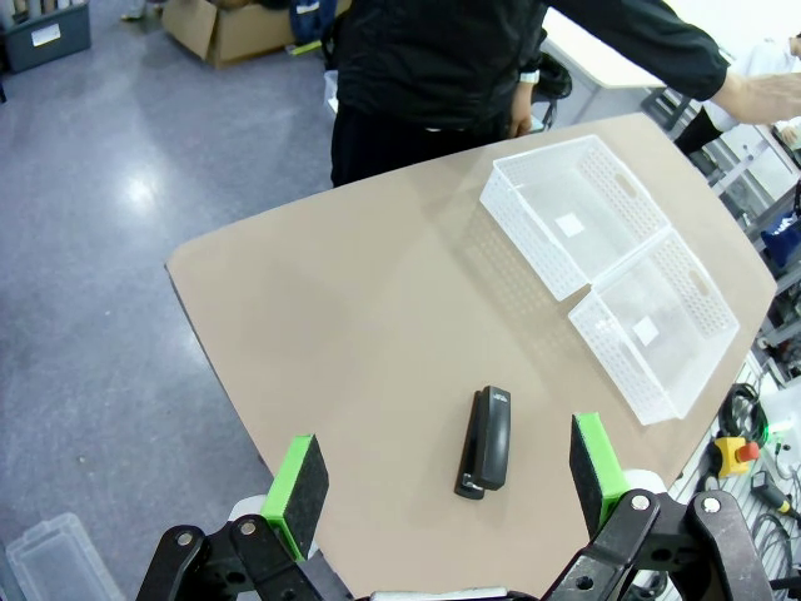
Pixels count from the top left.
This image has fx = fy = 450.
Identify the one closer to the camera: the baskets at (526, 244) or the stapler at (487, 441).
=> Closer: the stapler
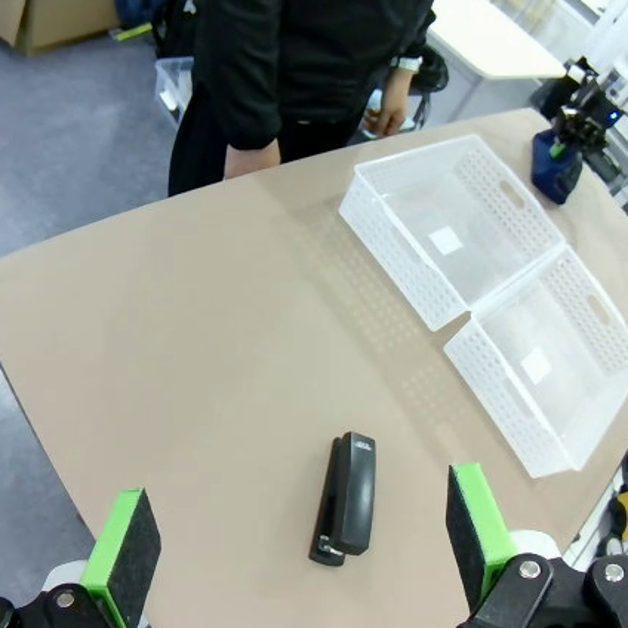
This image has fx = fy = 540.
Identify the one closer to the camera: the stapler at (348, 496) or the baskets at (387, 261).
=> Closer: the stapler
